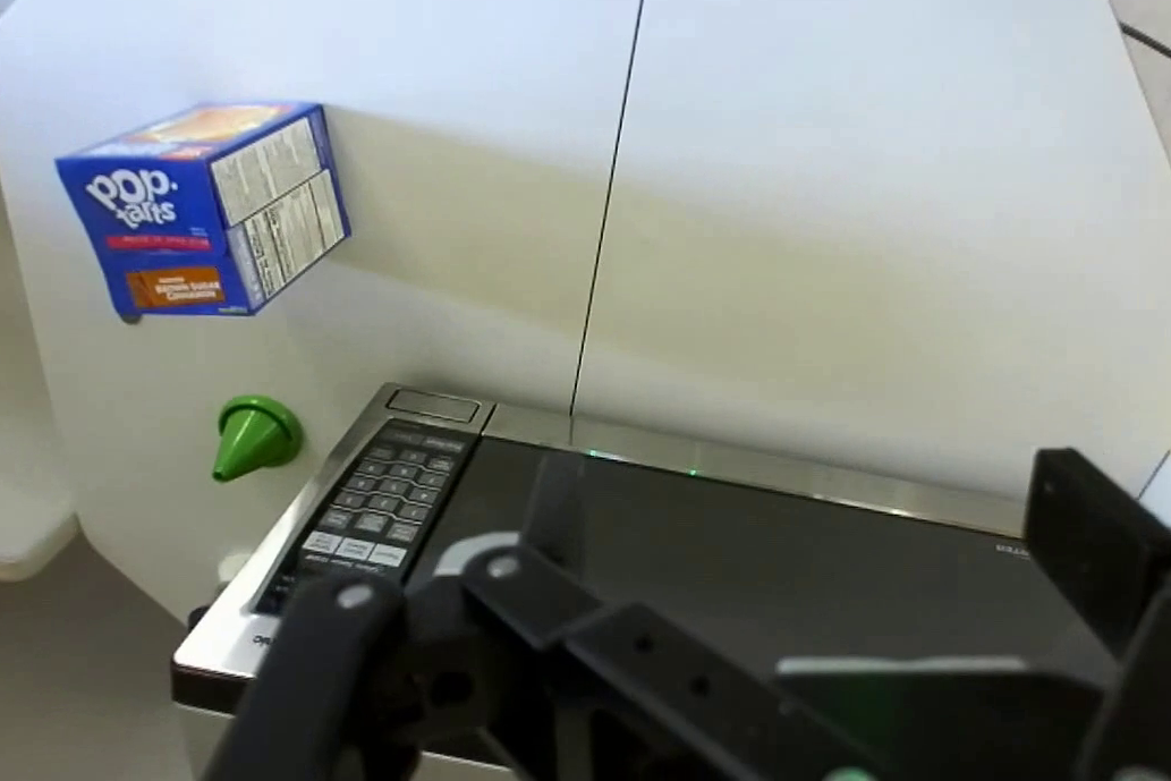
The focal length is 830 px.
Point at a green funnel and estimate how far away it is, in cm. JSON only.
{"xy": [253, 435], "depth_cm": 71.6}
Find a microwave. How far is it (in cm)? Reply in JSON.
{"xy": [400, 475], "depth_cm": 57.4}
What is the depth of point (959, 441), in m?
0.648
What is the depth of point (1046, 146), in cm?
53.0
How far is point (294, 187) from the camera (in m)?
0.546
